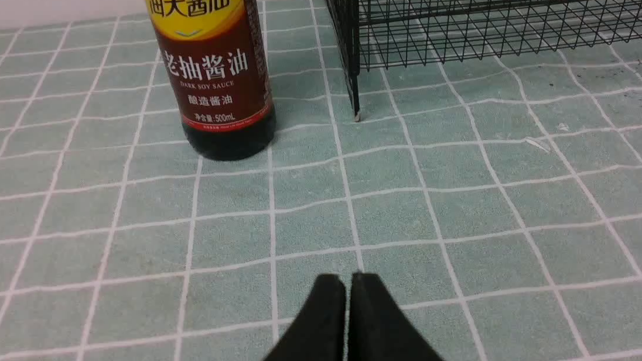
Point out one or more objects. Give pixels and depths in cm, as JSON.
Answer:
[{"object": "slim bottle", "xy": [213, 64], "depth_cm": 30.1}]

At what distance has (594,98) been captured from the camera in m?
0.384

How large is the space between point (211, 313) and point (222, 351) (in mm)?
22

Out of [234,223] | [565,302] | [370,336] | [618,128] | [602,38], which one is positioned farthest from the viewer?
[602,38]

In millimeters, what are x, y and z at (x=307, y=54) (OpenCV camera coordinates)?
(-12, -107, 450)

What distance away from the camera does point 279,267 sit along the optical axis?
0.280 meters

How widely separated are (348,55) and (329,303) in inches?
10.57

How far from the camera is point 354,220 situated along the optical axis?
30.3 centimetres

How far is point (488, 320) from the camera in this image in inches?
9.84

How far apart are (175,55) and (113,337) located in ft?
0.499

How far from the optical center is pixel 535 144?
34.6 centimetres

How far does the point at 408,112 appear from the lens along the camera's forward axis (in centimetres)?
38.0

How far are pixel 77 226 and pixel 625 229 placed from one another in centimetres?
31.1

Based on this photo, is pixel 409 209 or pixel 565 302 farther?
pixel 409 209

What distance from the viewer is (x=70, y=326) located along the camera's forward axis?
26.1 centimetres

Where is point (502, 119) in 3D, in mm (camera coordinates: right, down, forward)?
(127, -43, 368)

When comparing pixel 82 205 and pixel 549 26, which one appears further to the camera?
pixel 549 26

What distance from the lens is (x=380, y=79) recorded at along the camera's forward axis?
0.414 m
